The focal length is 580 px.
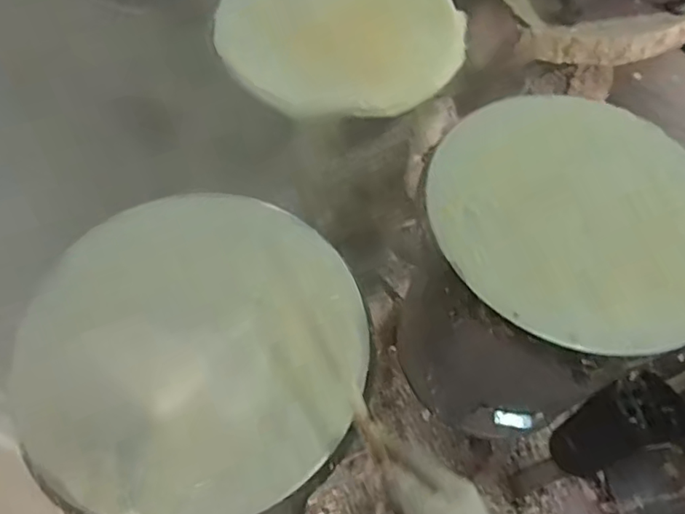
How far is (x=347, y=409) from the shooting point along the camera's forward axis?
24.79 inches

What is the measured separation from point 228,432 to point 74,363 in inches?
7.11

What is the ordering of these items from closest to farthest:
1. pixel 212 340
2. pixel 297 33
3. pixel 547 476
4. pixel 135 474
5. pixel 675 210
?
pixel 135 474 → pixel 212 340 → pixel 675 210 → pixel 297 33 → pixel 547 476

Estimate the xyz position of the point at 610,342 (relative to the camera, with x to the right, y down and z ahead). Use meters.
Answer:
(0.302, 0.096, 0.671)

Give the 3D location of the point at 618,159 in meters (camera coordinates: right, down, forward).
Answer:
(0.376, -0.134, 0.801)

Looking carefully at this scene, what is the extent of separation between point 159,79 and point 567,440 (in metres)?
2.093

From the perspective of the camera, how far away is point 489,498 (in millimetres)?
1335

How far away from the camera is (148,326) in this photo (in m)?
0.646

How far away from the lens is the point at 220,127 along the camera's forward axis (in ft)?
7.982

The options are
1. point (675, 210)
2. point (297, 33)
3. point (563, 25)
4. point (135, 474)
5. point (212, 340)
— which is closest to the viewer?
point (135, 474)

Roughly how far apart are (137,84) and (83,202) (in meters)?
0.562

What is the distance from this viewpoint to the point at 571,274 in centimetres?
70.6

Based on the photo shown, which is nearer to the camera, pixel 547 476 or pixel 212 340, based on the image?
pixel 212 340

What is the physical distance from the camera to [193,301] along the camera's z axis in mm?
668

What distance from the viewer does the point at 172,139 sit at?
2417 millimetres

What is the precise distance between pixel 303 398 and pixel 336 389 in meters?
0.037

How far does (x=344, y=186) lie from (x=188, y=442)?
2.143ft

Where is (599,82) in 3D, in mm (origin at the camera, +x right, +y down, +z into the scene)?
(647, -443, 1473)

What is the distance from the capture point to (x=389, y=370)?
1454 mm

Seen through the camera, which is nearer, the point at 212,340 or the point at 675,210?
the point at 212,340

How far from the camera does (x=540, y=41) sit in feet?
3.625

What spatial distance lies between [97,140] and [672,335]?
7.165 ft

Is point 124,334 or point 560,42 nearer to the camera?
point 124,334
